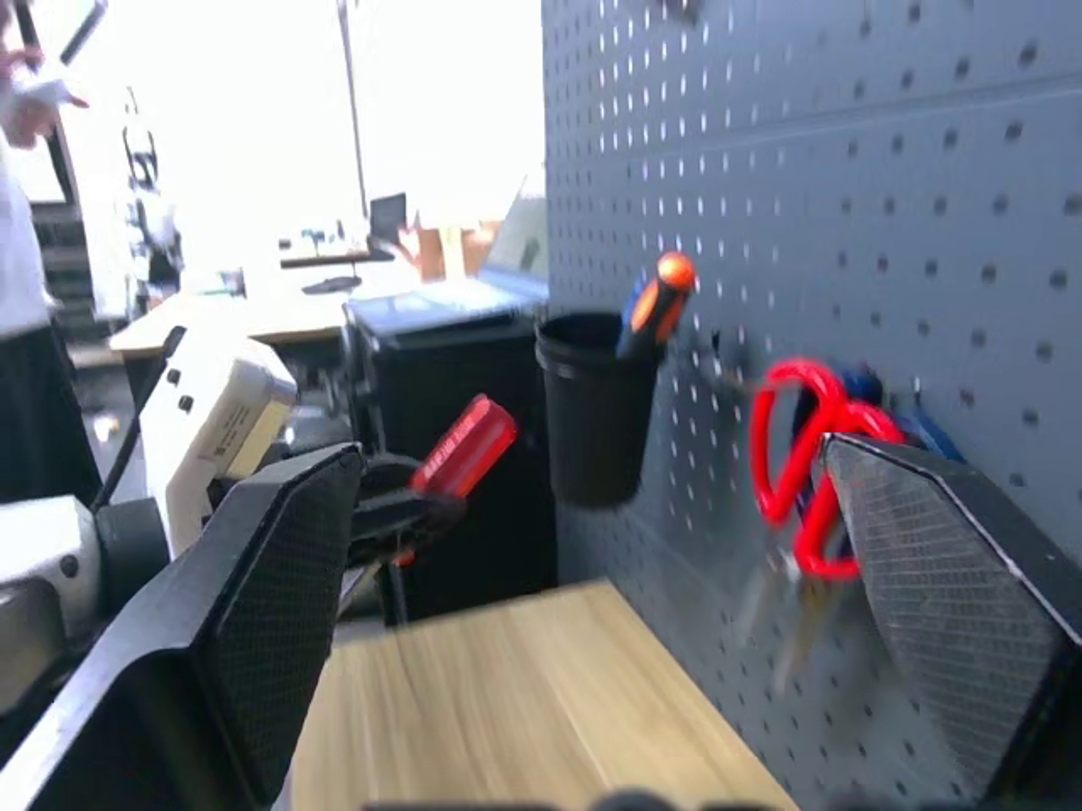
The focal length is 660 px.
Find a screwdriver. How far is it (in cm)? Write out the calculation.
Location: (660, 304)
Edges: (633, 357), (684, 256)
Apparent size = sqrt((684 - 633)^2 + (357 - 256)^2) = 113 px
True size ≈ 6.4 cm
Distance from the camera = focal length * true size / apparent size = 660 * 6.4 / 113 = 37.4 cm
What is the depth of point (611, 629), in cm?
57.3
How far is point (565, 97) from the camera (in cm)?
56.9
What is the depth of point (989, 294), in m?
0.24
